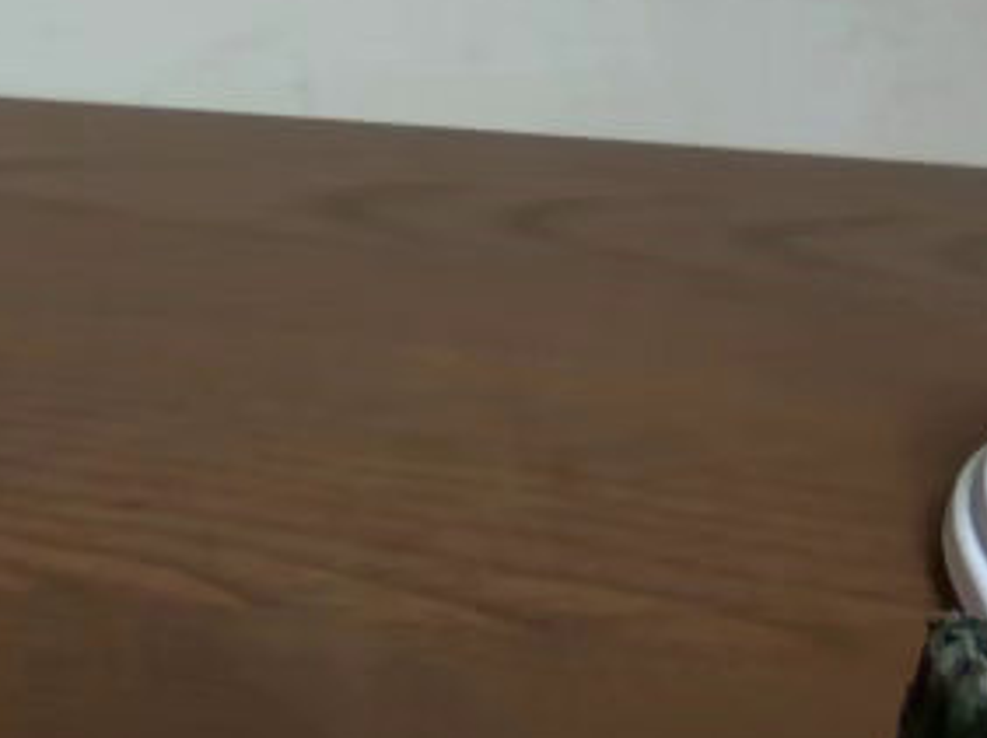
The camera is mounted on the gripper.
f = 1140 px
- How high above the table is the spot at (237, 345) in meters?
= 0.000
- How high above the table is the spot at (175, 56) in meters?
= 0.028
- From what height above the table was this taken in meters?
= 0.239
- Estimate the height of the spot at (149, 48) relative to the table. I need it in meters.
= 0.032
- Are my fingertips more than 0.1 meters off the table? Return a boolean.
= true
